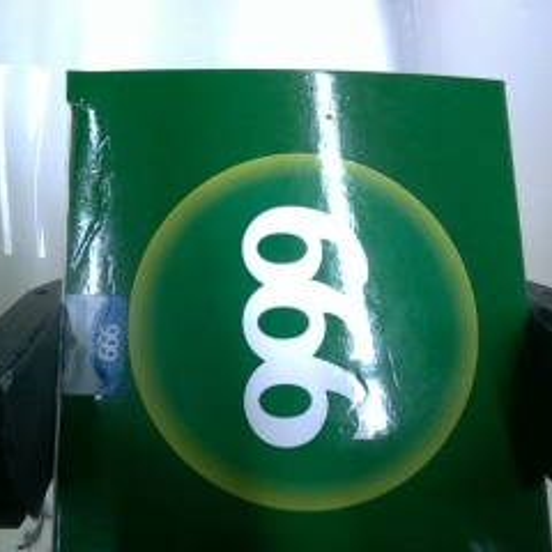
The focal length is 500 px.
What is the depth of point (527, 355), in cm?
8.4
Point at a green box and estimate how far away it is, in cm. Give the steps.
Position in the image: (297, 293)
Edge pixels: (67, 310), (525, 310)
Span in pixels = 525 - 67 = 458 px
Real span: about 7.6 cm
Distance = focal length * real span / span in pixels = 500 * 7.6 / 458 = 8.3 cm
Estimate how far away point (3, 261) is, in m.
0.200
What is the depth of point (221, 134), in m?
0.085
